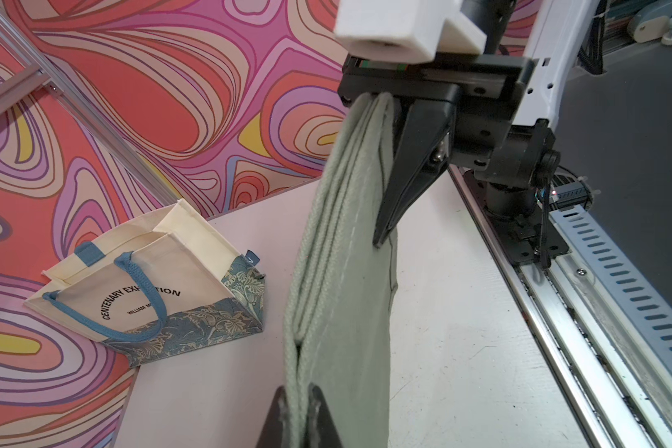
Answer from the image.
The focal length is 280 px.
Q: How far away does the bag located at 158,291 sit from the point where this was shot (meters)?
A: 0.463 m
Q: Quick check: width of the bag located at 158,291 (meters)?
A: 0.281 m
